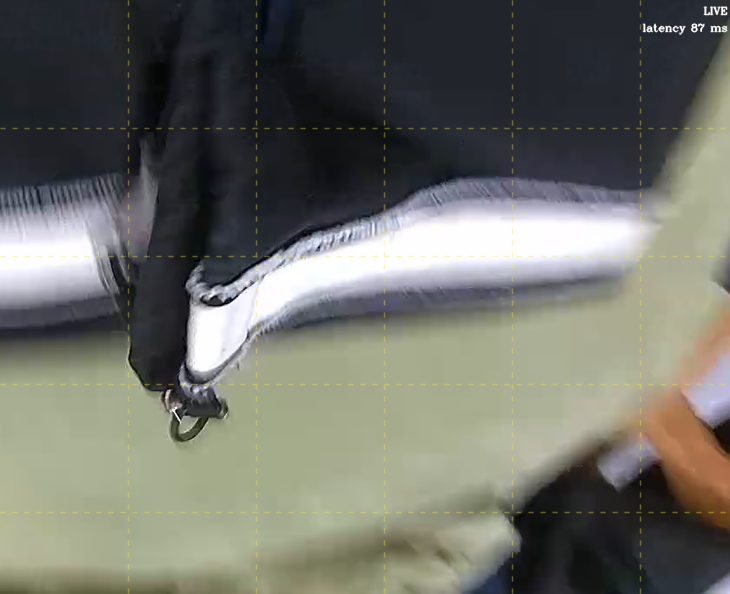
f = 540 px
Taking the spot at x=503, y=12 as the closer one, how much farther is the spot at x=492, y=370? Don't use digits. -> two hundred fifty-one millimetres
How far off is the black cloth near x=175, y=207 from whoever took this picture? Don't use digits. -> one hundred twenty-five millimetres
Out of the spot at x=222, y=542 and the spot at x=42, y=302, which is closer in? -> the spot at x=42, y=302
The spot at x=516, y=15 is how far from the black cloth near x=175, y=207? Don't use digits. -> one hundred twenty-two millimetres
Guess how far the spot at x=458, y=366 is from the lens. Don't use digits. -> three hundred sixty-five millimetres
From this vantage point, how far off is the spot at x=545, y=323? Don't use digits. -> three hundred eighty millimetres
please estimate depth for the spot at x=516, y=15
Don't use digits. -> one hundred fifty-two millimetres
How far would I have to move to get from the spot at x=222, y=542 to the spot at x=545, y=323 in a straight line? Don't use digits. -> three hundred sixty-seven millimetres
